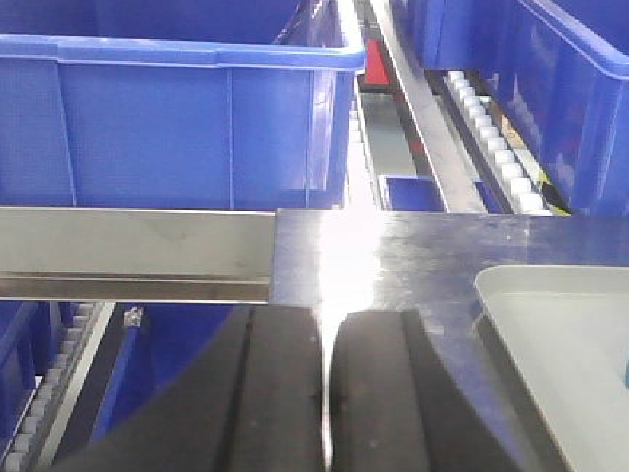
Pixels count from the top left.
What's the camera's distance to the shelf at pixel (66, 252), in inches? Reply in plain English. Roughly 24.9 inches from the viewpoint.
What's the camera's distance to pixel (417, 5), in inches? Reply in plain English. Roughly 42.4 inches from the viewpoint.
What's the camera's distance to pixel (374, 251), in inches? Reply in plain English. Roughly 21.1 inches from the viewpoint.
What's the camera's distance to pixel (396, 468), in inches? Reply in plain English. Roughly 3.2 inches from the viewpoint.
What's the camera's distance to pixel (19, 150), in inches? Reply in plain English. Roughly 23.7 inches from the viewpoint.
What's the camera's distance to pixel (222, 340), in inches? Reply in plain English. Roughly 4.2 inches from the viewpoint.
